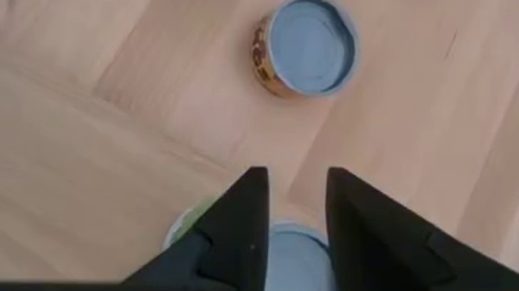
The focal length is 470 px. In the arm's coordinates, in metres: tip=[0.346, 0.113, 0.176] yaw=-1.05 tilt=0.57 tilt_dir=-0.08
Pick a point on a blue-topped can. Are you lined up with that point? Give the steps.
Blue-topped can: pixel (293, 283)
Going straight down, the gripper lands at: (180, 173)
Error right in the image ~ 0.028 m
Error up in the image ~ -0.038 m
Image right, in the arm's axes = (cos(yaw), sin(yaw)) = (cos(-1.05), sin(-1.05)) = (0.498, -0.867)
Image up, in the arm's axes = (-sin(yaw), cos(yaw)) = (0.867, 0.498)
Move = error right * image right + error up * image up = 0.028 * (0.498, -0.867) + (-0.038) * (0.867, 0.498) = (-0.019, -0.043) m
New position = tip + move = (0.346, 0.113) + (-0.019, -0.043) = (0.327, 0.070) m
Distance to move = sqrt((-0.019)**2 + (-0.043)**2) = 0.047 m
Lined up (within 0.02 m)? 0.047 >= 0.02, so no
